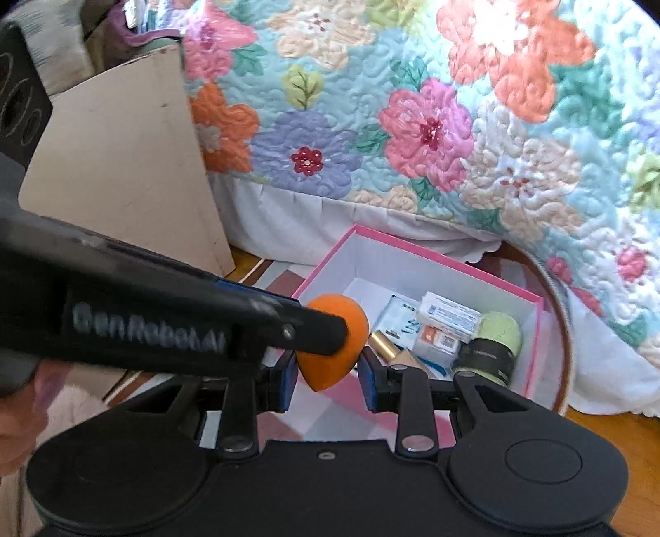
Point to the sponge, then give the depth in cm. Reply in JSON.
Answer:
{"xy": [322, 372], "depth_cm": 12.9}

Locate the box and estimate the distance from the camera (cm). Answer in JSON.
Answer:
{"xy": [454, 264], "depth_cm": 37.2}

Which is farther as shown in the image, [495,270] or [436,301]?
[495,270]

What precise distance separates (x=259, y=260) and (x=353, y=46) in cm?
38.6

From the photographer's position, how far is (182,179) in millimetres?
362

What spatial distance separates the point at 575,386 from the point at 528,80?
1.275 feet

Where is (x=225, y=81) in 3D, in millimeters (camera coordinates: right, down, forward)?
(-140, -283, 342)

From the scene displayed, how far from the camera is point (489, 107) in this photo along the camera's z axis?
0.775ft

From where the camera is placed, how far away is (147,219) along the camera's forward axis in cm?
34.3

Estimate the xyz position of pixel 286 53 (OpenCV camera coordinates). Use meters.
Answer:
(-0.053, -0.310, 0.324)

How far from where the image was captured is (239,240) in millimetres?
537

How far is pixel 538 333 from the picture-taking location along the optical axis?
29.4 centimetres

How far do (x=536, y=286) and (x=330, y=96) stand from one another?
38.1cm

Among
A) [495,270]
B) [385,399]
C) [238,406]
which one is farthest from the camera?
[495,270]

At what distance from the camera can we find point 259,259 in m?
0.54

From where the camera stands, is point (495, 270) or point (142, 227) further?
point (495, 270)

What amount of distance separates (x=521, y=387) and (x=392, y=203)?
306 millimetres

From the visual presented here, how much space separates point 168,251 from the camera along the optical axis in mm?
393

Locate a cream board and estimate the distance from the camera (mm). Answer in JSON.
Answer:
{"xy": [124, 165], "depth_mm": 281}

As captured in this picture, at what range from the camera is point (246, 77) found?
1.092 feet
